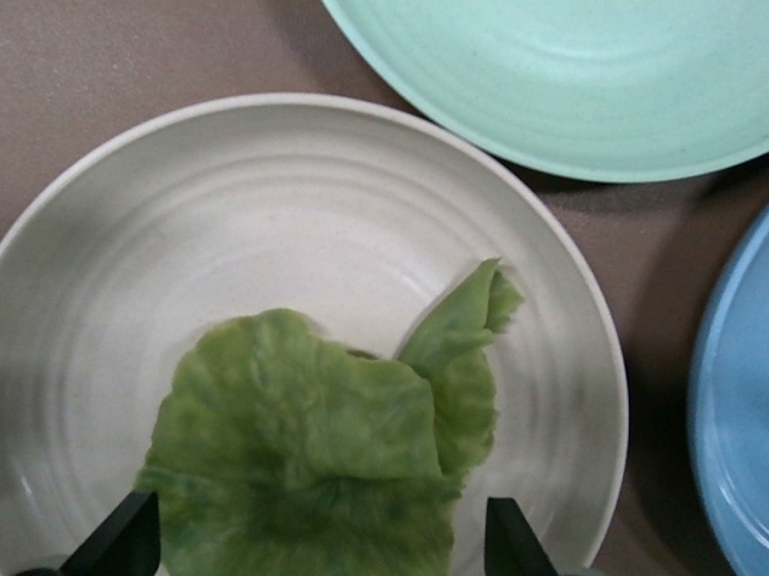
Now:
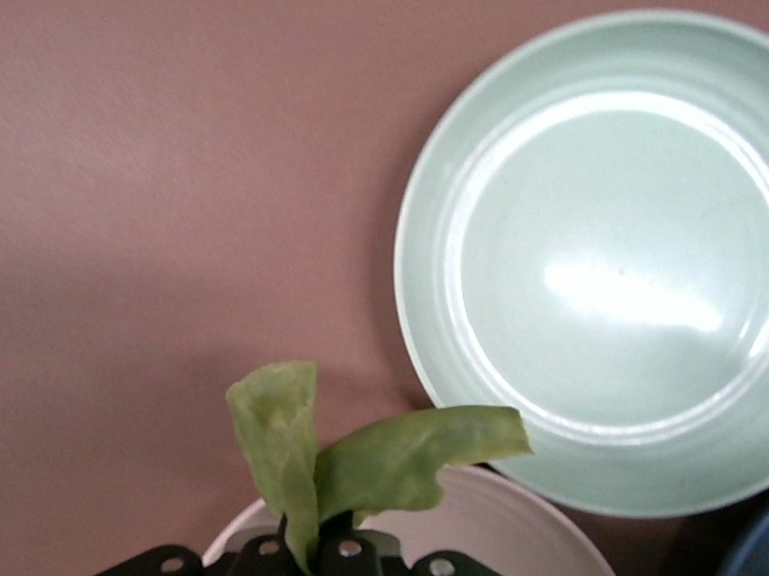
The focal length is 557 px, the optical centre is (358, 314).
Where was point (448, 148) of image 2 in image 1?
out of view
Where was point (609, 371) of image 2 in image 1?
out of view
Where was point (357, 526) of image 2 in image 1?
on the gripper
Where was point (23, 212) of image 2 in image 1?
out of view
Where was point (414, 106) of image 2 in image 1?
out of view
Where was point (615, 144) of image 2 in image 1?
out of view
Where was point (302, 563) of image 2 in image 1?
on the gripper
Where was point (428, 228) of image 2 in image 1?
out of view
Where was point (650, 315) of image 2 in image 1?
out of view
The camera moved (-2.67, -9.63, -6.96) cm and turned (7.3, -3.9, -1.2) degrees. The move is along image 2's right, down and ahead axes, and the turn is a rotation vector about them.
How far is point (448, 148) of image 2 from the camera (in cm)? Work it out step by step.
Match in image 1: out of view, so can't triangulate
Estimated depth ≈ 22.2 cm
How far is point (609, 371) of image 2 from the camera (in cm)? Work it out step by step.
Match in image 1: out of view, so can't triangulate
Estimated depth ≈ 23.8 cm
